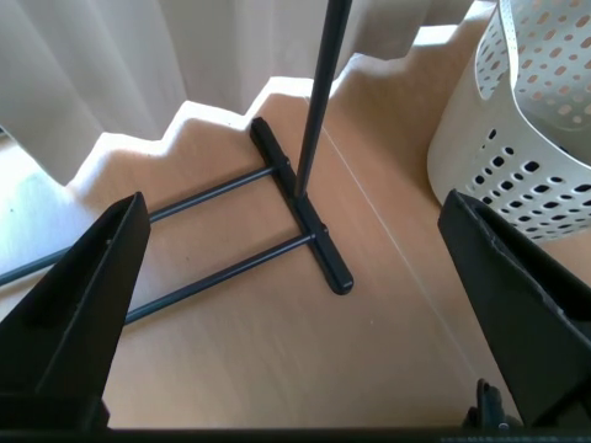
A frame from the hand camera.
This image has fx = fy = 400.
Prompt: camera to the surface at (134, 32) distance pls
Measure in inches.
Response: 23.9

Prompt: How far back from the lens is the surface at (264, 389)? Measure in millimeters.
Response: 686

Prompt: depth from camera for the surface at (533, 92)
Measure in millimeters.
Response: 876

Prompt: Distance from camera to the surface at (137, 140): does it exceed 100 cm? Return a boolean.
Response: False

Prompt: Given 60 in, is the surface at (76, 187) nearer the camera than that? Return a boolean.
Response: True

